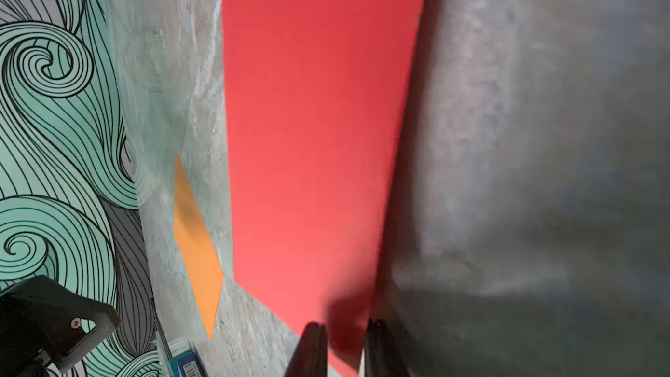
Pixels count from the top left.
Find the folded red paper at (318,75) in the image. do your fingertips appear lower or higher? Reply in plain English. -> The fingertips are lower in the image.
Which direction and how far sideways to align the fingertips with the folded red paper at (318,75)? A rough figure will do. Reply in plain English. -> 6 millimetres left, more or less.
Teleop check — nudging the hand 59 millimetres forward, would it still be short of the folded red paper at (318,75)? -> no
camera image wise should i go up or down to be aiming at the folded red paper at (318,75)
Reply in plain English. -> Up, in the image.
